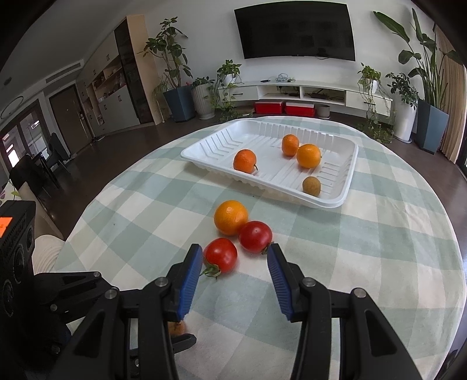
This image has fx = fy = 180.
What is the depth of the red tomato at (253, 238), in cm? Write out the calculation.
Physical size ≈ 3.1 cm
Endpoints: (248, 251), (262, 222)
Size in pixels = √((262 - 248)² + (251 - 222)²) = 32 px
Depth = focal length · physical size / size in pixels = 180 · 3.1 / 32 = 17.4 cm
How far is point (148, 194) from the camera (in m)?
0.283
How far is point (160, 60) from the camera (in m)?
2.044
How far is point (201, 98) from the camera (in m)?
2.033
